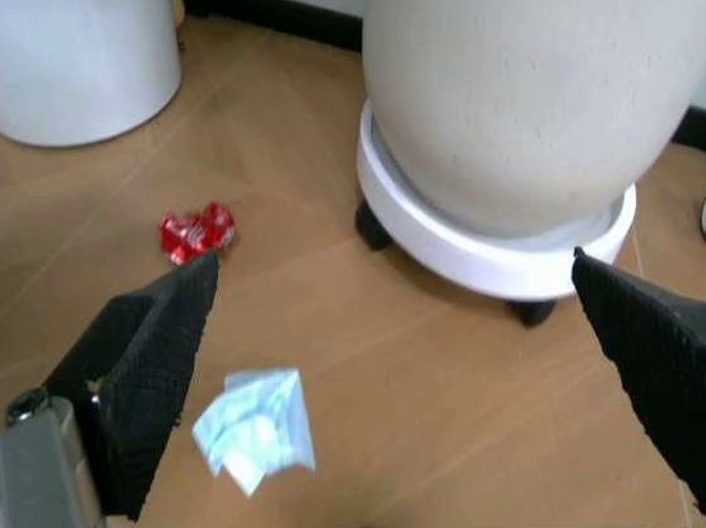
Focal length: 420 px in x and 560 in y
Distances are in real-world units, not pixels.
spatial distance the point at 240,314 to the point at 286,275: 7.7 centimetres
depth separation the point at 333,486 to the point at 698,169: 35.8 centimetres
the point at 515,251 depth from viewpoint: 48.2 centimetres
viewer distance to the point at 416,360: 52.0 centimetres
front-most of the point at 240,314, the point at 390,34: the point at 390,34
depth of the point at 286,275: 58.0 centimetres
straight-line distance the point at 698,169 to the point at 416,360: 68.5 centimetres
